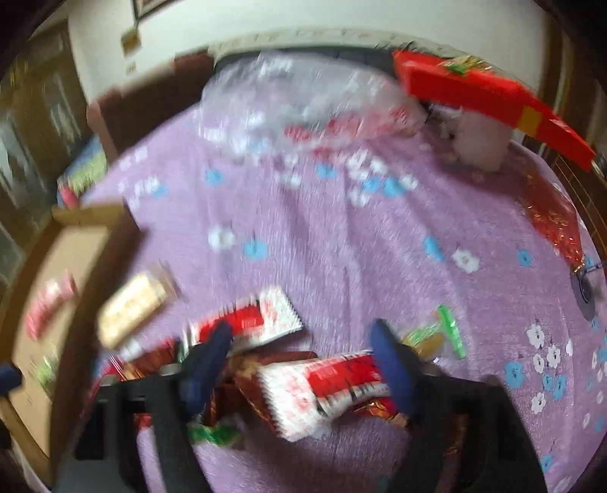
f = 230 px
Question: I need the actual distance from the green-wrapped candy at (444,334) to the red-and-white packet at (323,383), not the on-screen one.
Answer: Approximately 8.5 cm.

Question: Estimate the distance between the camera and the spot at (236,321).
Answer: It's about 13.5 cm away.

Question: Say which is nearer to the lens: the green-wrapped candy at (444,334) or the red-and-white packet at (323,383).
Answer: Going with the red-and-white packet.

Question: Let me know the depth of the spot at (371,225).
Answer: Its depth is about 18.0 cm.

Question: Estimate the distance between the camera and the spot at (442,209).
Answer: That's 18.8 cm.

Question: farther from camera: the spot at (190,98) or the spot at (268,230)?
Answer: The spot at (190,98) is deeper.

